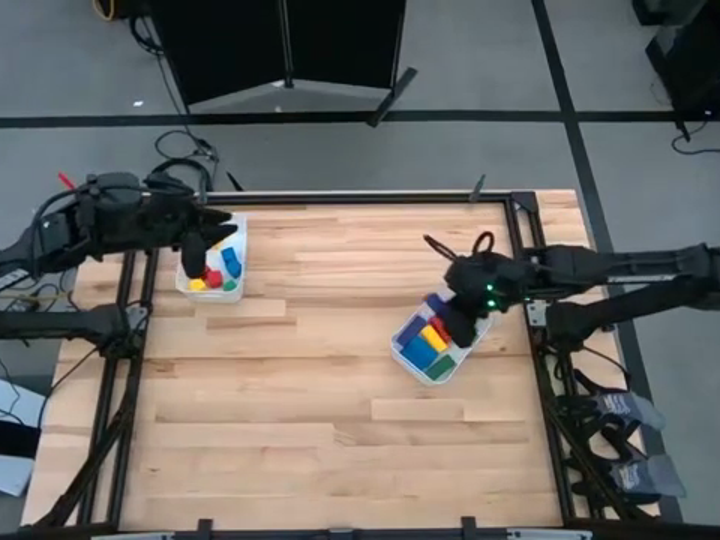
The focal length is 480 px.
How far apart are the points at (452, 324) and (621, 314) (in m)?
0.31
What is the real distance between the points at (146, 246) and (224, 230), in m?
0.12
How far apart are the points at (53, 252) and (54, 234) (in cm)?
2.4
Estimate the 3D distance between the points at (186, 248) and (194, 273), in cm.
4.1
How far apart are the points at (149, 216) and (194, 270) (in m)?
0.11
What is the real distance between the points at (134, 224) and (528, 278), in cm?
59.0
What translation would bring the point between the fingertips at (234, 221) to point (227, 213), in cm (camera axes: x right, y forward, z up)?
-1.3, 0.2, 1.2
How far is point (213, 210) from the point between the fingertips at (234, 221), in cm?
3.7
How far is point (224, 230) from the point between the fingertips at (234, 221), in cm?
3.9
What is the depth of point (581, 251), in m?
0.71
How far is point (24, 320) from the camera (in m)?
0.80
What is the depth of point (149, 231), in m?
0.69
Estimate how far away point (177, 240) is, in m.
0.72
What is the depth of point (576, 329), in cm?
88.5
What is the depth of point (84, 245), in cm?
63.3
